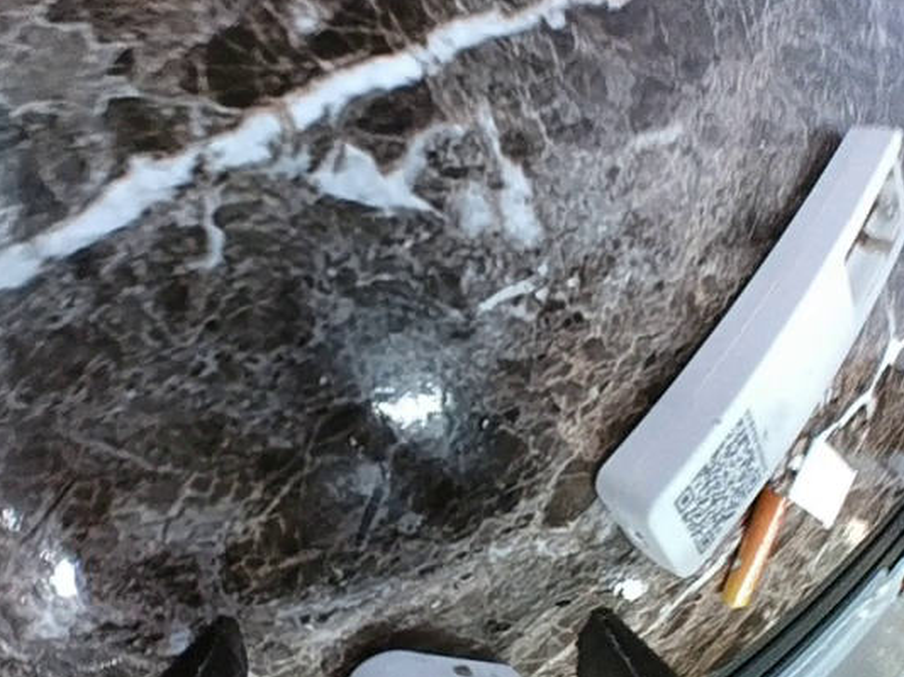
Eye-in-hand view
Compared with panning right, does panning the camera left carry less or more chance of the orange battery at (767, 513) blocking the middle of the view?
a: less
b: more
a
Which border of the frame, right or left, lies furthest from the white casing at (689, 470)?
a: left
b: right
a
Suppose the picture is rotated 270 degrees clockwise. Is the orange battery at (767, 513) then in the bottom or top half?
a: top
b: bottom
a
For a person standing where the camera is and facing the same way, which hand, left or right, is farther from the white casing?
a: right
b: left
b
